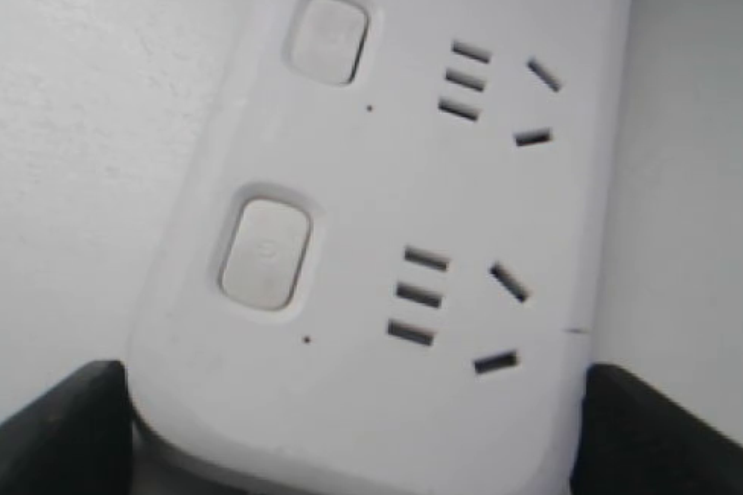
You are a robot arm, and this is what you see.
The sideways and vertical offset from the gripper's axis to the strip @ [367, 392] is 0.0 inches to the right and 0.7 inches up.
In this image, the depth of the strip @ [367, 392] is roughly 4.0 inches.
